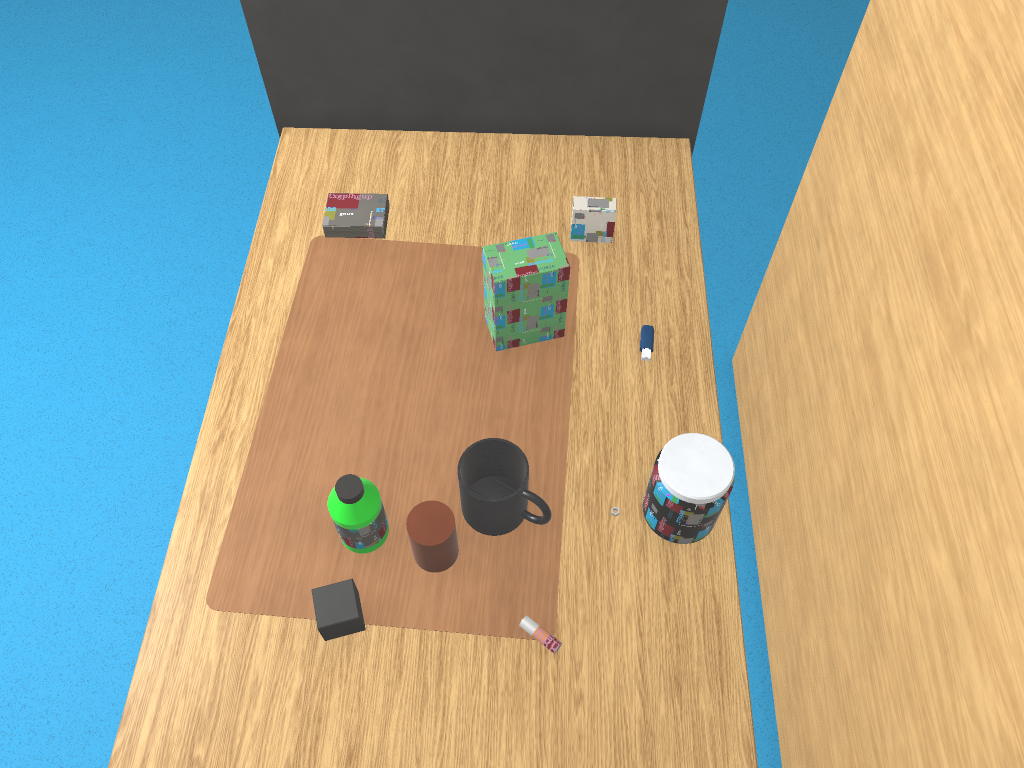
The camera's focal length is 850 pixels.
need distance the battery at 540,634 to the box at 593,219
A: 60.1 cm
B: 206.8 cm
C: 383.7 cm
D: 111.5 cm
A
need distance the cylinder at 433,536 to the cube at 338,609
A: 24.3 cm
B: 12.9 cm
B
need distance point 674,618 to point 530,221
A: 63.3 cm
B: 91.2 cm
C: 131.5 cm
D: 43.9 cm
A
need distance point 582,198 to point 557,567
A: 88.9 cm
B: 54.0 cm
B
